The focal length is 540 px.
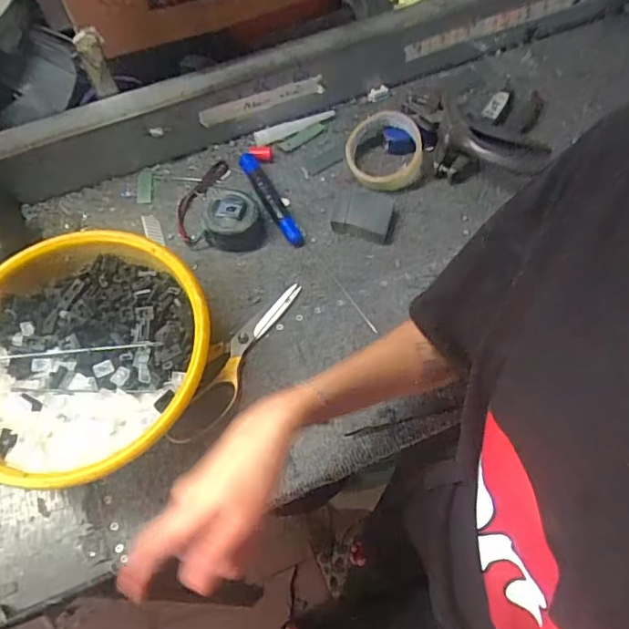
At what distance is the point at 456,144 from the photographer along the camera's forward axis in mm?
602

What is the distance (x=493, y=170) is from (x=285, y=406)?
0.398 m

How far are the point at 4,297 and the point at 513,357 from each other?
459mm

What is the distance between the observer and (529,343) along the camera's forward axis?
0.313 metres

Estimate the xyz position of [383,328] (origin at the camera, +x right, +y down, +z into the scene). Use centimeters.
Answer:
(7.2, 1.5, 55.7)

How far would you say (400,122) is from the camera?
627 mm

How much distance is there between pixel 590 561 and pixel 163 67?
2.142 ft

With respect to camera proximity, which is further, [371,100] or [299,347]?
[371,100]

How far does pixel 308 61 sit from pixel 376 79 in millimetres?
100

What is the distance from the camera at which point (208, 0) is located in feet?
2.018

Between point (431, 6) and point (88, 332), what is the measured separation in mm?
545

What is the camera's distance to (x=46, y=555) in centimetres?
46.7

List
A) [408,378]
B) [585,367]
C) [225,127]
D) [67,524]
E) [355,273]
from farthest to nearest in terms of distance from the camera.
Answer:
1. [225,127]
2. [355,273]
3. [67,524]
4. [408,378]
5. [585,367]

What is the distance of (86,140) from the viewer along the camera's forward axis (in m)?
0.584

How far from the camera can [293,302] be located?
569 millimetres

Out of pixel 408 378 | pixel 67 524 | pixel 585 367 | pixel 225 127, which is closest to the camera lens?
pixel 585 367

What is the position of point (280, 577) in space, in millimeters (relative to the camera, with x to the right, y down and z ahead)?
(-86, 663, 1348)

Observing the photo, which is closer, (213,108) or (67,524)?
(67,524)

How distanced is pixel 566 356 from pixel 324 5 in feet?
1.928

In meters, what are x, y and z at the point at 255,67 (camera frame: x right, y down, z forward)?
(-0.067, -0.280, 0.609)

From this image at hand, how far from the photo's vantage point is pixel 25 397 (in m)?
0.459

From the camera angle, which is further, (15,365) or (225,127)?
(225,127)

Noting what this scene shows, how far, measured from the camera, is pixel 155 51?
62.2 centimetres
